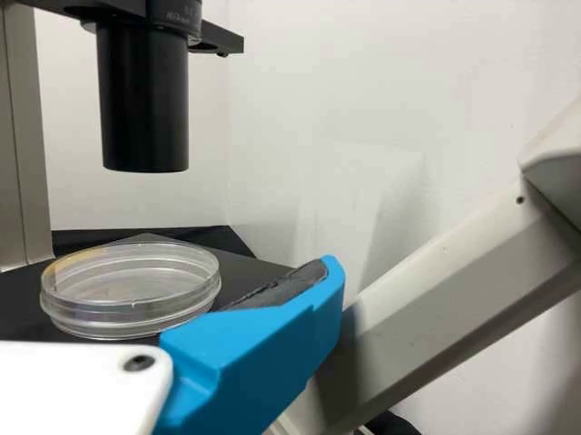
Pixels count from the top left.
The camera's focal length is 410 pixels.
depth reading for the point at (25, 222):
30 centimetres
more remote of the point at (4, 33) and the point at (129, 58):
The point at (4, 33)
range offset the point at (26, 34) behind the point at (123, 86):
8 centimetres
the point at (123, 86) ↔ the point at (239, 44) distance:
9 centimetres
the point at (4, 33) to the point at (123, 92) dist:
14 centimetres
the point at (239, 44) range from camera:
26 centimetres
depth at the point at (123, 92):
20 centimetres
